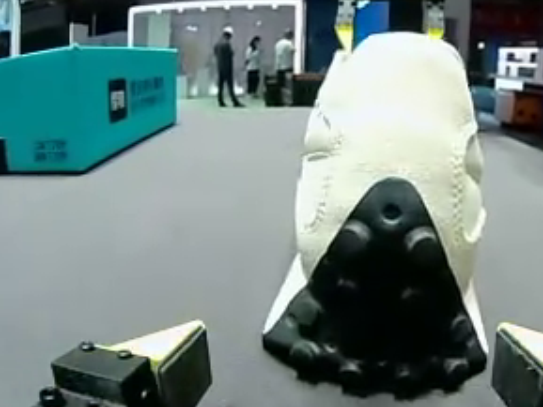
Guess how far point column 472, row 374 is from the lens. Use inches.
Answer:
Approx. 5.1 inches
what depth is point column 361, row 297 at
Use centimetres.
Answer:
Approx. 11.8 centimetres
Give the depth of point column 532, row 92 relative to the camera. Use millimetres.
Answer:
Approx. 4707 millimetres
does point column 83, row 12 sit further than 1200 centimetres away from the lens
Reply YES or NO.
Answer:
NO
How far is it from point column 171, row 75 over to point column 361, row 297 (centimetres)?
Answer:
Approx. 67.0 centimetres
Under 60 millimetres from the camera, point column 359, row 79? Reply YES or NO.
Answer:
NO
